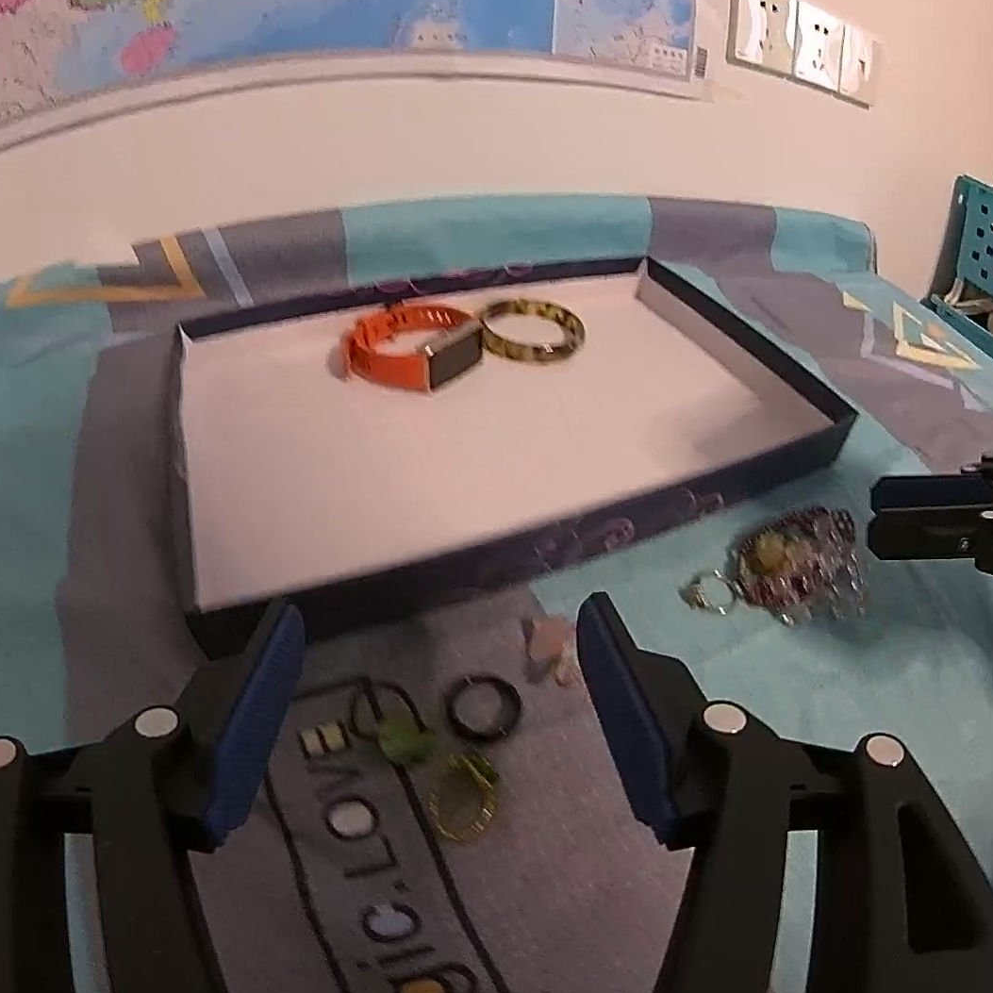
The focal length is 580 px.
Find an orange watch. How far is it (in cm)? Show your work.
Position in the image: (456, 351)
Endpoints: (343, 339), (483, 352)
Size in pixels = sqrt((483 - 343)^2 + (352 - 339)^2) = 141 px
Real size ≈ 7.0 cm
Distance = focal length * real size / size in pixels = 580 * 7.0 / 141 = 28.8 cm
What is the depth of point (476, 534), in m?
0.212
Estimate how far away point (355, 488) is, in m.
0.228
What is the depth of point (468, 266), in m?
0.405
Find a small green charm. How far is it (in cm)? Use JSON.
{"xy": [404, 738], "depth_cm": 14.9}
